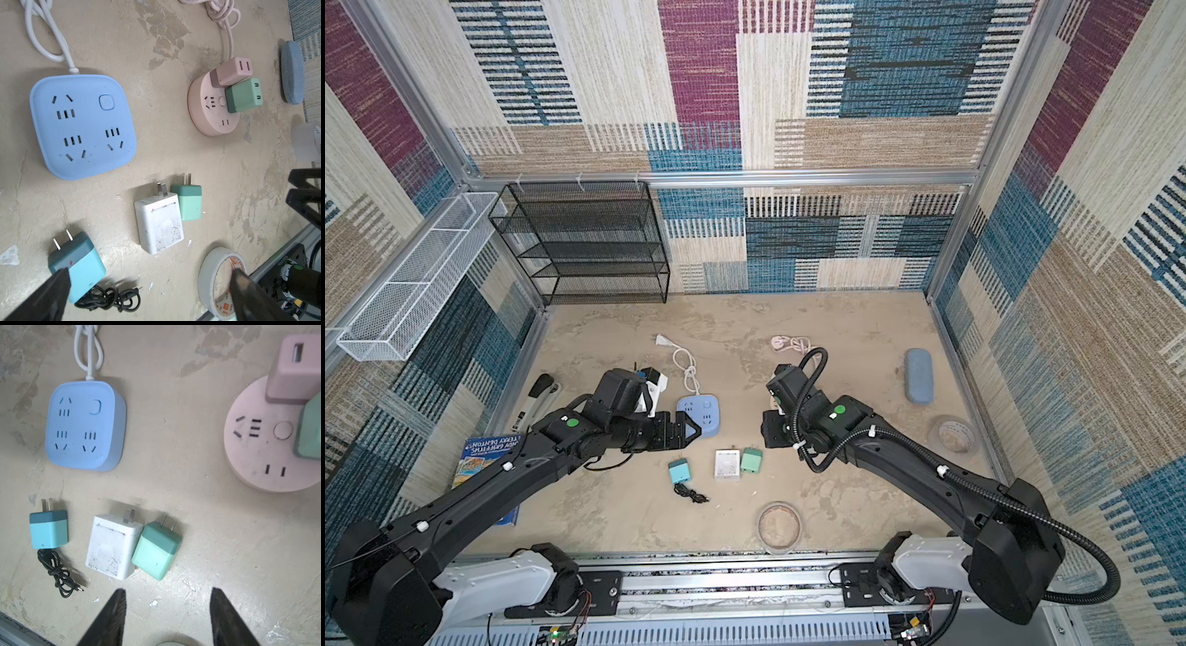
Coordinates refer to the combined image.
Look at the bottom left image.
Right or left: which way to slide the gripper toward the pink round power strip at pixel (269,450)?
Right

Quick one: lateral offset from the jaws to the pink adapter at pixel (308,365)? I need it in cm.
Right: 9.3 cm

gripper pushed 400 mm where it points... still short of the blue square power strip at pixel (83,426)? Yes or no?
No

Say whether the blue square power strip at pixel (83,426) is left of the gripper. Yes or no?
Yes

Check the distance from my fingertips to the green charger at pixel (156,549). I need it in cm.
11.1 cm

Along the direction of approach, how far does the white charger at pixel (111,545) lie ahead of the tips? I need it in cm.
10.6 cm

